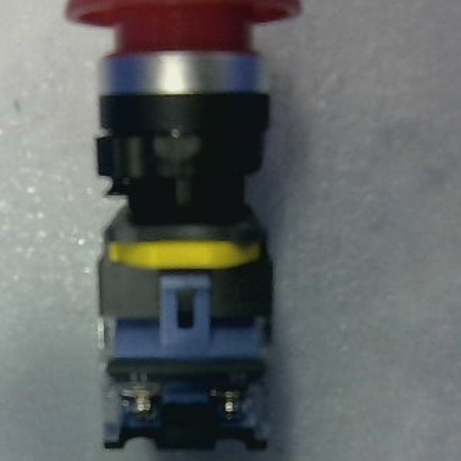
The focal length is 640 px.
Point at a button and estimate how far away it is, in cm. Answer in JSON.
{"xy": [183, 10], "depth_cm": 9.4}
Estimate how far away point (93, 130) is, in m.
0.130
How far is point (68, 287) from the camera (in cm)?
13.8
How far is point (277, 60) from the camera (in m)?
0.126
